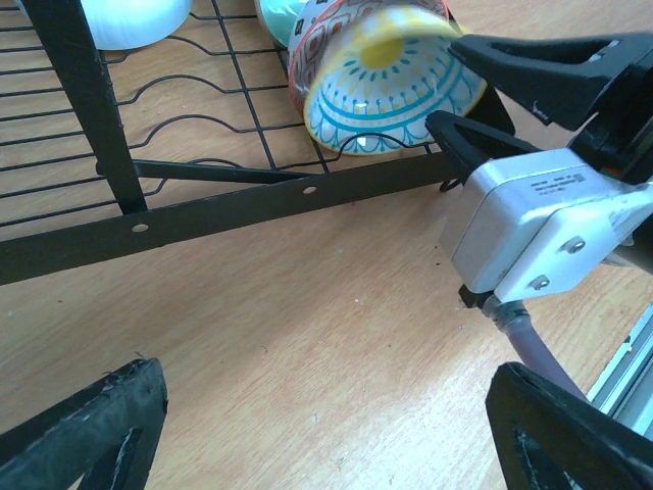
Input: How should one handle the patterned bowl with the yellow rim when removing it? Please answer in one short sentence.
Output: Grip it gently by the rim and lift it clear of the black wires before moving it away.
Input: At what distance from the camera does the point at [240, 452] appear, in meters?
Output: 0.233 metres
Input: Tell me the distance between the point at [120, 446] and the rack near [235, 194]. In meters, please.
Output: 0.147 metres
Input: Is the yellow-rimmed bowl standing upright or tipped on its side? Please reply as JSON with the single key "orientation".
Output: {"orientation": "tipped on its side"}
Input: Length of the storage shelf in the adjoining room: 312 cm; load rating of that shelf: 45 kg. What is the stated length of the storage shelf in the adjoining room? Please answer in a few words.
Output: 312 cm
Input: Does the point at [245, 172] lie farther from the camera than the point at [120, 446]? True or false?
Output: True
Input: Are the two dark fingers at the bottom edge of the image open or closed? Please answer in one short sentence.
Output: The two fingers are open, with a wide gap between them.
